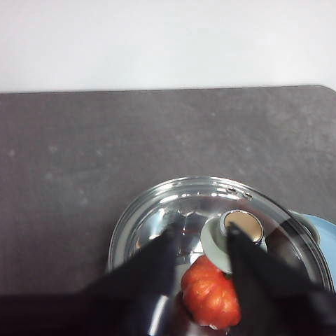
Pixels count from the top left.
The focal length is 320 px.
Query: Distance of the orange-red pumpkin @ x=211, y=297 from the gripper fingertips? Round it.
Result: The separation between the fingertips and the orange-red pumpkin @ x=211, y=297 measures 9 in.
